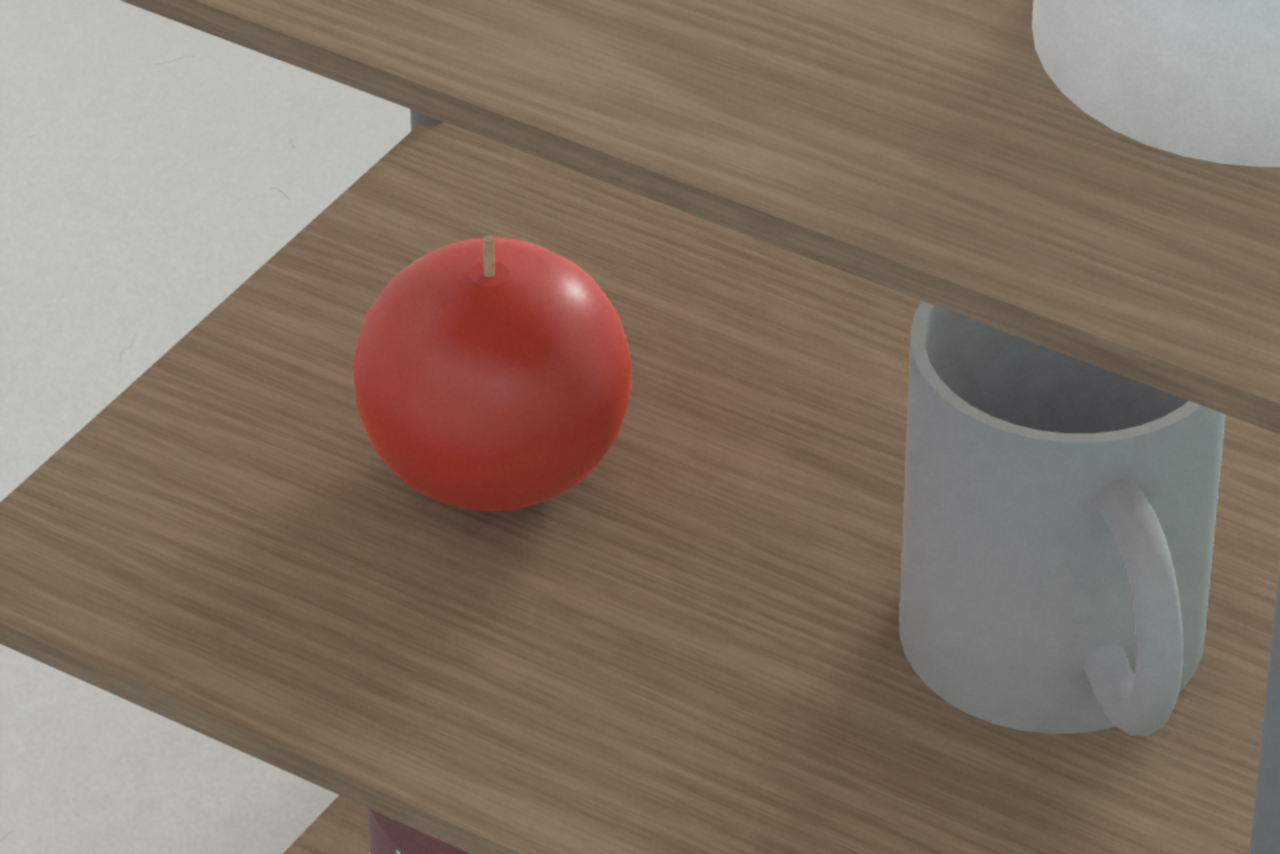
the mug at <1051, 532> range from camera (mm) = 1082
nearest to cam (the spot at <1263, 437>|the spot at <351, 822>) = spot at <1263, 437>
spatial distance the mug at <1051, 532> to the spot at <428, 181> (mm) = 259
distance from camera to the spot at <403, 125> (mm) = 1648
the spot at <843, 447> range from camera (mm) = 1197
